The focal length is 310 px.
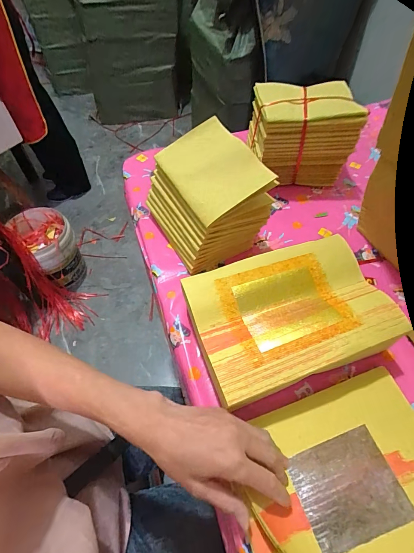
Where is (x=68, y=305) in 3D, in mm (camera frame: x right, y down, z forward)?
(-571, 122, 1266)

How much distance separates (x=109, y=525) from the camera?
0.375 metres

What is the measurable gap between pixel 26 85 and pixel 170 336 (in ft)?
4.212

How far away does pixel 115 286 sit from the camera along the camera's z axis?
52.72 inches

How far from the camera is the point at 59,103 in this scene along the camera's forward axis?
2.110 metres

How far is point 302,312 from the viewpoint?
1.203 feet

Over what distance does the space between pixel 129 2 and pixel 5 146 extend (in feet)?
3.418

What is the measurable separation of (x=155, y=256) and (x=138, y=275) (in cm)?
88.2

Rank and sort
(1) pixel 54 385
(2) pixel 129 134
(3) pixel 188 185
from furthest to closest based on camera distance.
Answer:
(2) pixel 129 134, (3) pixel 188 185, (1) pixel 54 385

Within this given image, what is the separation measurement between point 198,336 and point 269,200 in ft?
0.696

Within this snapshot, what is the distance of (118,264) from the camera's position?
55.23 inches

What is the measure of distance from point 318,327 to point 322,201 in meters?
0.304

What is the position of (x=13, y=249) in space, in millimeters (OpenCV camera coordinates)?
(-636, -90, 1007)

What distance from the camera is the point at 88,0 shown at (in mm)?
1500

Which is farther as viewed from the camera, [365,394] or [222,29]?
[222,29]

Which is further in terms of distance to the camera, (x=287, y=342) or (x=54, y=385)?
(x=287, y=342)

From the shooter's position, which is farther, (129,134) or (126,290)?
(129,134)

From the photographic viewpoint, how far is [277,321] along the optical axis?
1.186 ft

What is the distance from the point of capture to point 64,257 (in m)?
1.195

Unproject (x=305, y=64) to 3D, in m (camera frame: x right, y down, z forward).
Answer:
(0.383, -0.826, 1.196)

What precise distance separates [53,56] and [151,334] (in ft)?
6.622

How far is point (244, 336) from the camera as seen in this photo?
351 millimetres

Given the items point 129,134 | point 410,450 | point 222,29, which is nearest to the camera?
point 410,450
